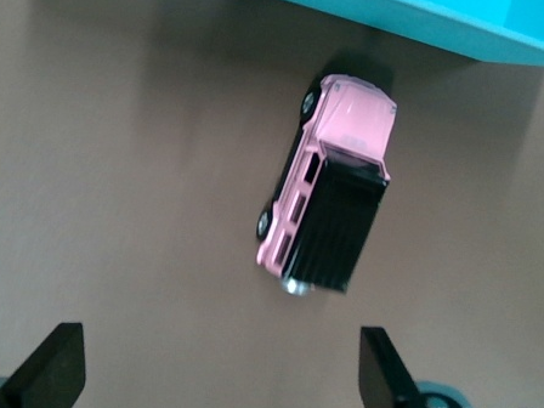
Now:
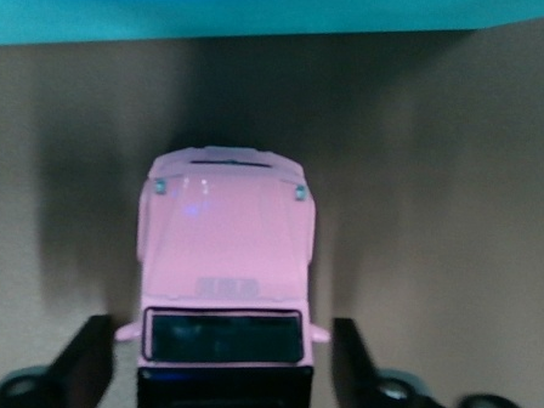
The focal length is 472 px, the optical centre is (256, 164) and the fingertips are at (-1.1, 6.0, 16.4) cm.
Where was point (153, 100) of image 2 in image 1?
[328, 45]
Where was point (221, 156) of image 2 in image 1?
[362, 82]
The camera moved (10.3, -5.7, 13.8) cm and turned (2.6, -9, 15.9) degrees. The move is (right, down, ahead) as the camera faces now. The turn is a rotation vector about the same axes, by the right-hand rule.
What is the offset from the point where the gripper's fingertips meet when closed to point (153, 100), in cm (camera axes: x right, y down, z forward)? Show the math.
Match in image 1: (328, 45)
Lens distortion: small
Without the rotation = (328, 45) rotated by (-2.6, 9, -15.9) degrees = (370, 38)
Disparity in x = 370 - 153 = 217 px
Pixels from centre = 370 - 256 = 114 px
Depth = (focal length * move right - pixels from centre * move ahead) / disparity = (472 * 10.3 - 114 * 13.8) / 217 = (4861.6 - 1573.2) / 217 = 3288.4 / 217 = 15.2 cm
Right of the camera = (x - centre x) * depth / focal length = (153 - 256) * 15.2 / 472 = -3.3 cm
Down from the camera = (y - centre y) * depth / focal length = (100 - 164) * 15.2 / 472 = -2.1 cm
From the fingertips = (right, down, depth) - fingertips = (-3.3, -2.1, 15.2) - (-1.1, 6.0, 16.4) = (-2.2, -8.1, -1.2) cm
If I closed now, would that point be between the fingertips? no
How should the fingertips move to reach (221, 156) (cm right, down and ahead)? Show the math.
Match in image 1: (362, 82)
Lens distortion: small
Without the rotation = (362, 82) rotated by (-2.6, 9, -15.9) degrees = (416, 63)
Disparity in x = 416 - 221 = 195 px
Pixels from centre = 416 - 256 = 160 px
Depth = (focal length * move right - pixels from centre * move ahead) / disparity = (472 * 10.3 - 160 * 13.8) / 195 = (4861.6 - 2208) / 195 = 2653.6 / 195 = 13.6 cm
Right of the camera = (x - centre x) * depth / focal length = (221 - 256) * 13.6 / 472 = -1.0 cm
Down from the camera = (y - centre y) * depth / focal length = (156 - 164) * 13.6 / 472 = -0.2 cm
From the fingertips = (right, down, depth) - fingertips = (-1.0, -0.2, 13.6) - (-1.1, 6.0, 16.4) = (0.1, -6.2, -2.8) cm
If I closed now, would that point be between the fingertips? no
